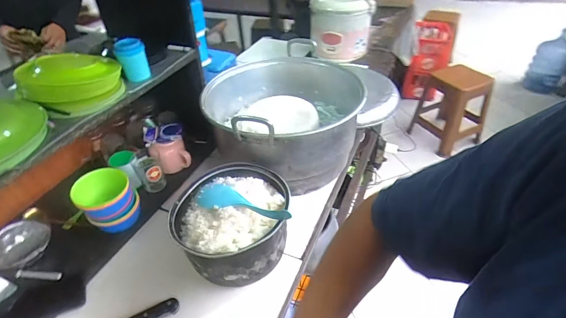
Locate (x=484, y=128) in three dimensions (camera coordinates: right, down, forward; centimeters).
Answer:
(144.3, -21.8, 232.8)

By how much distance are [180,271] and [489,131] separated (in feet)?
7.98

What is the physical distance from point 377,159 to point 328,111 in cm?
104.5

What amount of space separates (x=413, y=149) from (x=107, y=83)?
5.973 feet

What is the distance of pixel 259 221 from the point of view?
64.3cm

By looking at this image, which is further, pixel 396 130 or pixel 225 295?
pixel 396 130

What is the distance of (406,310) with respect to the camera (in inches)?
53.55

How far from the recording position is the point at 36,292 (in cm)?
65.9

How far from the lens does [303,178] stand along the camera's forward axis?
0.80 meters

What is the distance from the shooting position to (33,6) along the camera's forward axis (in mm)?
1588

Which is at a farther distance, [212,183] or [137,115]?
[137,115]

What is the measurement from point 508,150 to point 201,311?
58.2cm

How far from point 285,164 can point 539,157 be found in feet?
1.87

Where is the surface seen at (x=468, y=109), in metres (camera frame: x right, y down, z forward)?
(1.247, -0.336, 2.188)

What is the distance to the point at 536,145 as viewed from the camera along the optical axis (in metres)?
0.21

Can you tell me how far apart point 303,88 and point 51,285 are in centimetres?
82.9

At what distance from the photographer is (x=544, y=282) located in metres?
0.18

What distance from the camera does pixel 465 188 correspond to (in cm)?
26.7

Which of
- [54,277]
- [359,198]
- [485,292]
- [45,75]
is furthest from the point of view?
[359,198]

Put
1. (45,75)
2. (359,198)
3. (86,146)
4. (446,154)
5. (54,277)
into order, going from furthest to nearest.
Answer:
(446,154) → (359,198) → (86,146) → (54,277) → (45,75)

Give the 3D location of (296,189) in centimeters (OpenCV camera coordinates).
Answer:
(3.3, 7.7, 82.3)

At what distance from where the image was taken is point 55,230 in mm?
773

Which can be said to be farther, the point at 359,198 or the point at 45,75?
the point at 359,198
